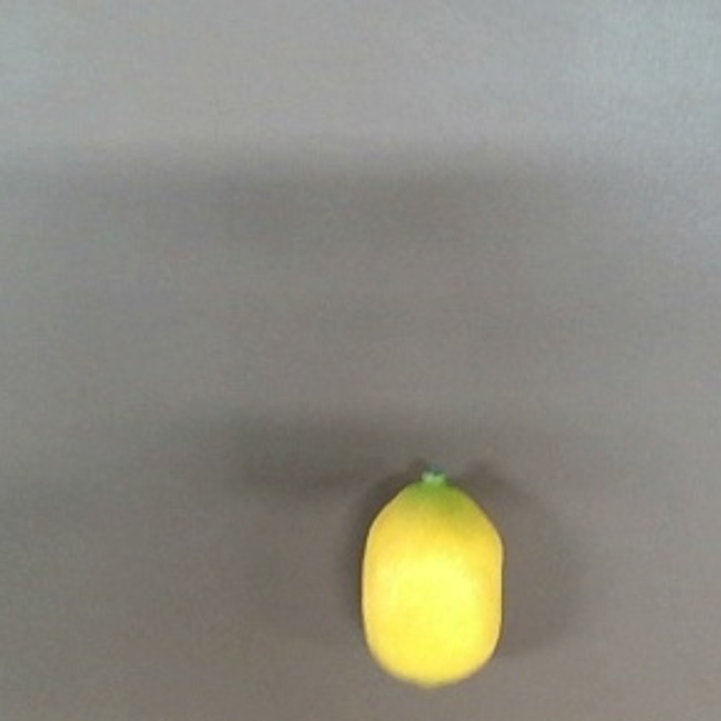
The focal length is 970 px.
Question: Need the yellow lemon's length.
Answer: 9.2 centimetres.

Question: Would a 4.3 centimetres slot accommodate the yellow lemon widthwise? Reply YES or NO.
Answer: NO.

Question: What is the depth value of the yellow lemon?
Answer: 38.6 centimetres.

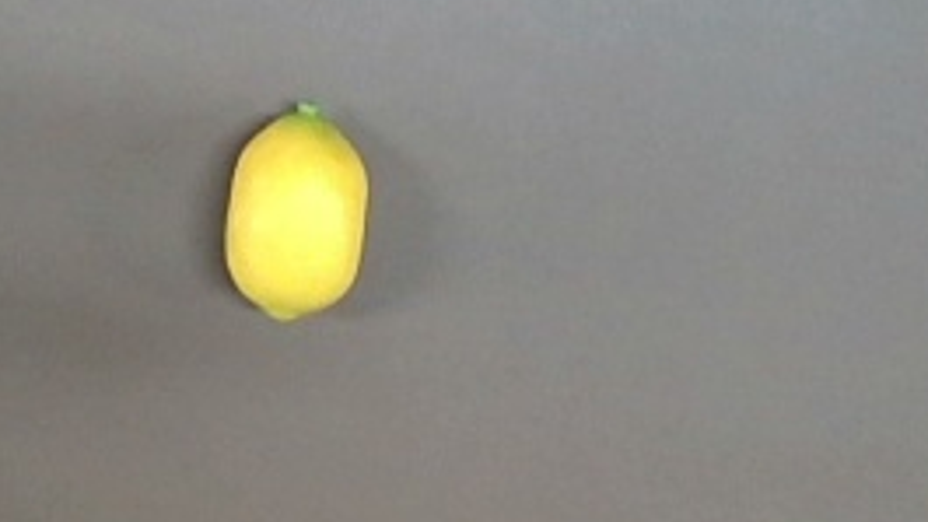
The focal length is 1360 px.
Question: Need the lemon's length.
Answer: 9.3 centimetres.

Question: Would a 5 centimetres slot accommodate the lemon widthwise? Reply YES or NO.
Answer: NO.

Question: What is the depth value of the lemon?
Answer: 55.9 centimetres.

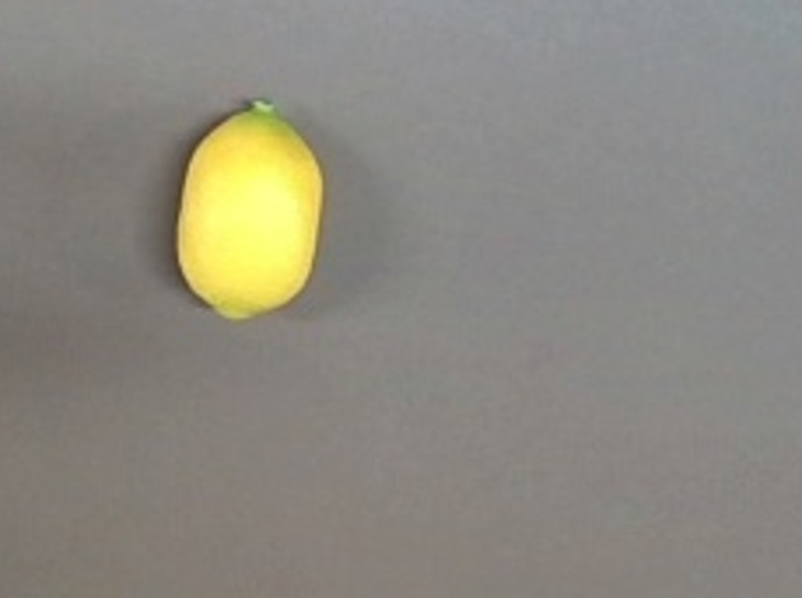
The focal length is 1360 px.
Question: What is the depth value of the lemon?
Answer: 55.3 centimetres.

